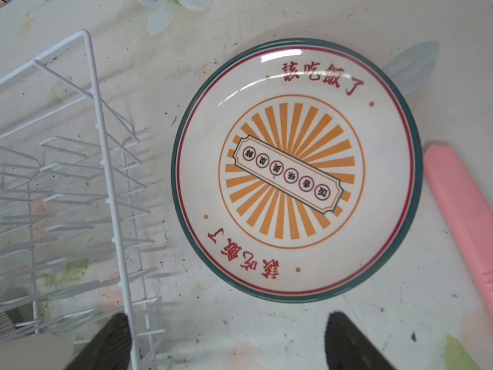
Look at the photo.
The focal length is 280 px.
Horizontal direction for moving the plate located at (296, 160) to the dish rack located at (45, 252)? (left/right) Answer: Left.
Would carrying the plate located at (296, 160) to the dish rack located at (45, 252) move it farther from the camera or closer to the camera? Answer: Farther.
